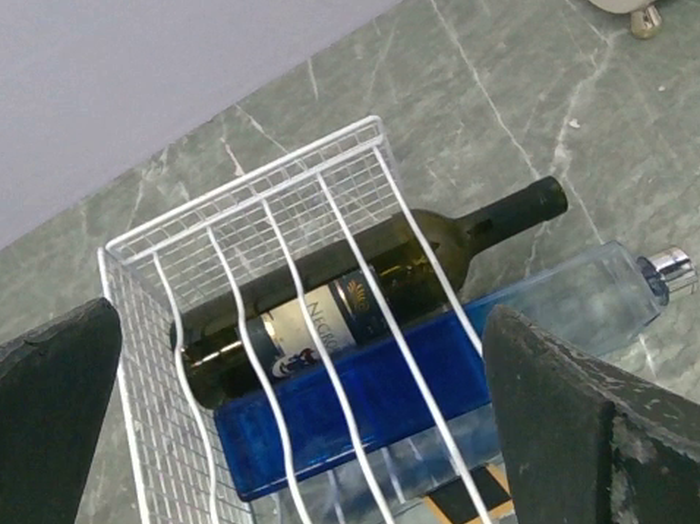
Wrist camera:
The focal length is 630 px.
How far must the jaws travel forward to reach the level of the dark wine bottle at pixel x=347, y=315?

Approx. 14.6 cm

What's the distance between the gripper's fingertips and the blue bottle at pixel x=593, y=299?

Approx. 28.4 cm

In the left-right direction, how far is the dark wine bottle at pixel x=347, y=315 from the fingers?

1.9 cm right

